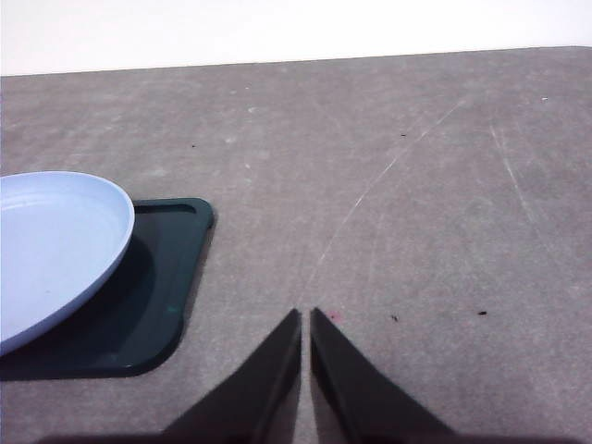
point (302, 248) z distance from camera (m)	0.307
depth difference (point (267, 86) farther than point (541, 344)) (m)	0.349
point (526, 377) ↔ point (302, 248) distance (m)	0.159
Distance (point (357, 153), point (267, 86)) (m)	0.228
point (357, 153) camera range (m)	0.418
